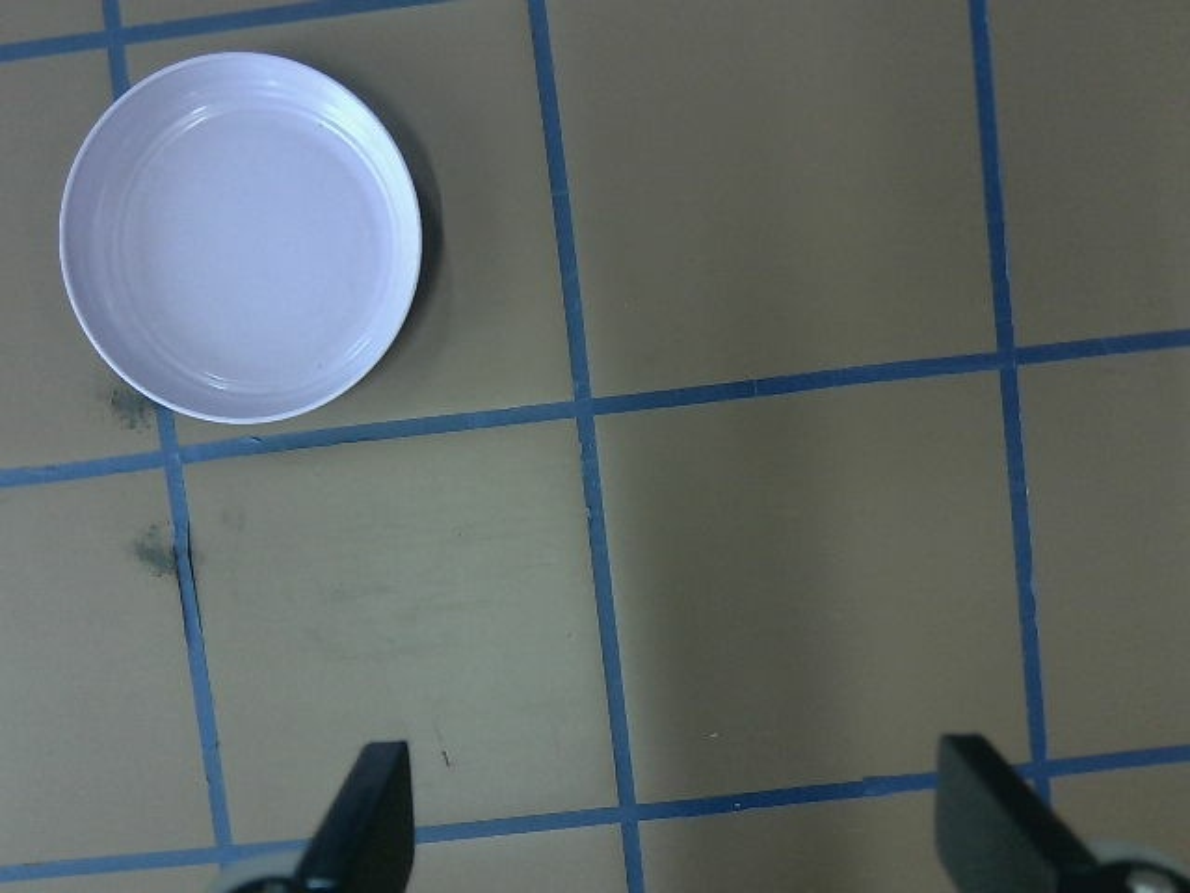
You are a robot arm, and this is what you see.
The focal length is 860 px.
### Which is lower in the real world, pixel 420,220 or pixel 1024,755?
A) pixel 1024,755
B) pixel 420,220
A

